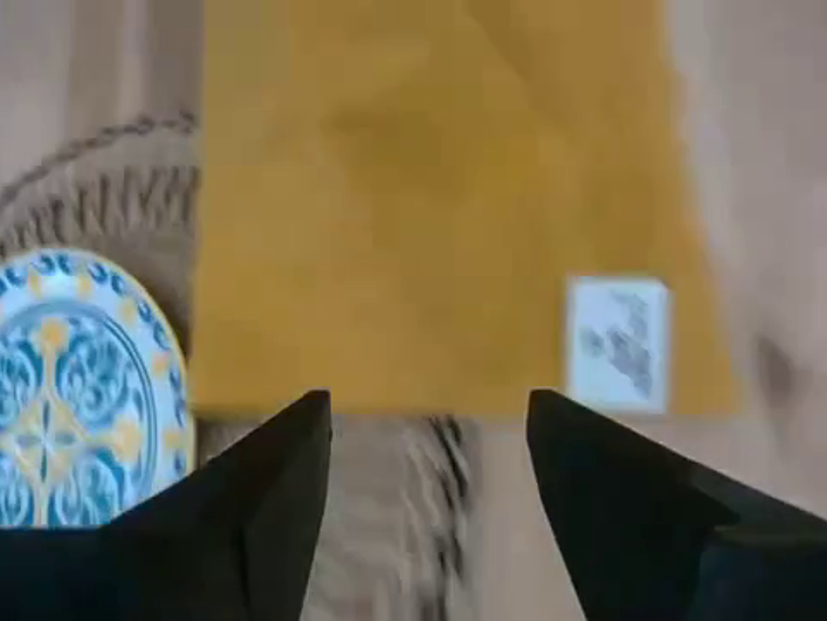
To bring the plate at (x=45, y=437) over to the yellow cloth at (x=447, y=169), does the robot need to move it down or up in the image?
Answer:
Up.
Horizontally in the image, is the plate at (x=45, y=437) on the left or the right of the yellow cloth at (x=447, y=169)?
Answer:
Left.
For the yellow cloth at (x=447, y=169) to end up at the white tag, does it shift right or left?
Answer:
Right.
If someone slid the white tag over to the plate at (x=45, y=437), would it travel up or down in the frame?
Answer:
Down.
